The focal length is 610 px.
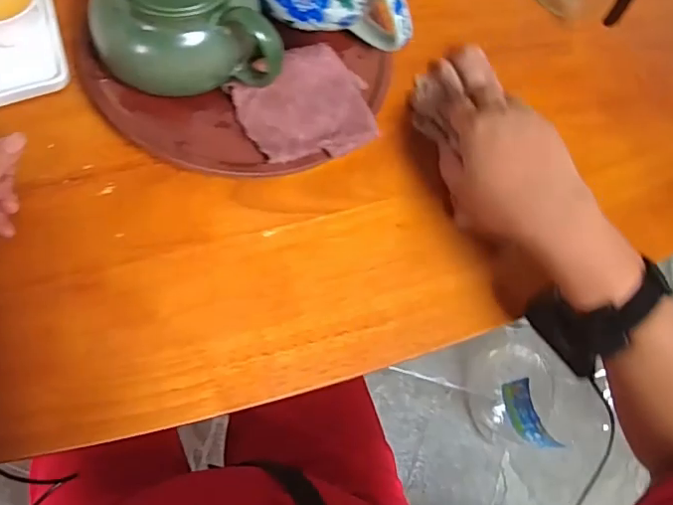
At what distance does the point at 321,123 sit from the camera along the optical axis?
43.8 centimetres

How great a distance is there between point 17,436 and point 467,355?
39.86 inches

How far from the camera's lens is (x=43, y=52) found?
41.7cm

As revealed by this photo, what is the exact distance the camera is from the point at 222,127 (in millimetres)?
427

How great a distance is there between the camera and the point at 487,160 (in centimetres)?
40.0

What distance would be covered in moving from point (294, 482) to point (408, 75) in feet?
1.125

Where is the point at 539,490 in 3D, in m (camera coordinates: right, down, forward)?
(0.482, 0.505, 1.237)

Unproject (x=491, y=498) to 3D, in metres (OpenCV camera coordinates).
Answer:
(0.360, 0.506, 1.206)

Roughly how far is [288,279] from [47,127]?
21.3 centimetres

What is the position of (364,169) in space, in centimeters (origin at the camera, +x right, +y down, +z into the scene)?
(2.3, -6.2, 46.6)

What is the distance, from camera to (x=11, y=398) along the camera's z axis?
34.4 cm

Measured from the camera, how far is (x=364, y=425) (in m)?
0.608

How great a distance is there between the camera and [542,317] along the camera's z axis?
0.431m

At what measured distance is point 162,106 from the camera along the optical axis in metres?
0.418

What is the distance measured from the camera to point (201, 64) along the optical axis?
15.60 inches
